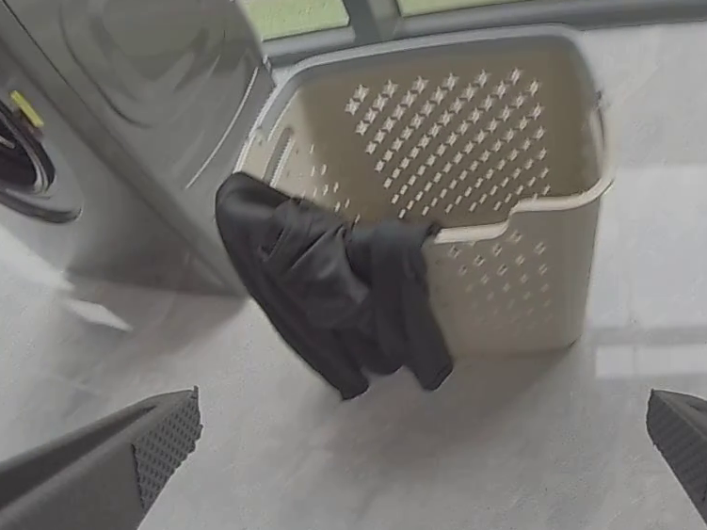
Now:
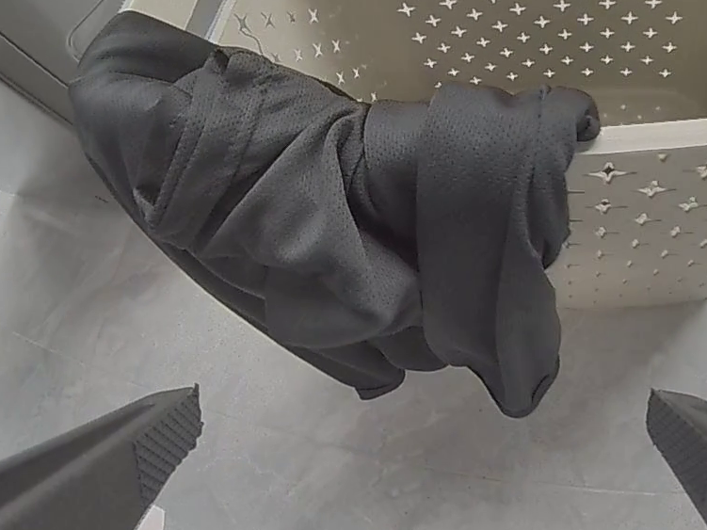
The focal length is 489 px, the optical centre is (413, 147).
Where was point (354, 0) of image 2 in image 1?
[347, 161]
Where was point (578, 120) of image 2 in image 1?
[427, 228]
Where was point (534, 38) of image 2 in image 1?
[457, 183]
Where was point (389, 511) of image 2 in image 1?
[356, 490]
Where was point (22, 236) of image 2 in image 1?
[70, 306]
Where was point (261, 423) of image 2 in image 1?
[269, 435]
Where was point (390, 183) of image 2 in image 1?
[361, 250]
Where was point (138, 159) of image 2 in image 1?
[261, 238]
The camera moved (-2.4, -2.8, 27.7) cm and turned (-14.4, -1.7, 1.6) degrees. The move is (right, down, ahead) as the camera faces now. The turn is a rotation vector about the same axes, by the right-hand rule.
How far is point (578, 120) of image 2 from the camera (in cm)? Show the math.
In image 1: (427, 228)
Lens distortion: small
With the camera's turn undone = (427, 228) rotated by (14.4, 1.7, -1.6) degrees = (442, 104)
Disparity in x = 442 - 578 = -136 px
Pixels from centre = 442 - 413 = 29 px
Depth = (focal length · move right - pixels from centre · move ahead) / disparity = (489 · (-2.4) - 29 · 27.7) / (-136) = (-1173.6 - 803.3) / (-136) = -1976.9 / (-136) = 14.5 cm
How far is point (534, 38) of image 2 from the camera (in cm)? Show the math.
In image 1: (457, 183)
Lens distortion: small
With the camera's turn undone = (457, 183) rotated by (14.4, 1.7, -1.6) degrees = (472, 58)
Disparity in x = 472 - 534 = -62 px
Pixels from centre = 472 - 413 = 59 px
Depth = (focal length · move right - pixels from centre · move ahead) / disparity = (489 · (-2.4) - 59 · 27.7) / (-62) = (-1173.6 - 1634.3) / (-62) = -2807.9 / (-62) = 45.3 cm
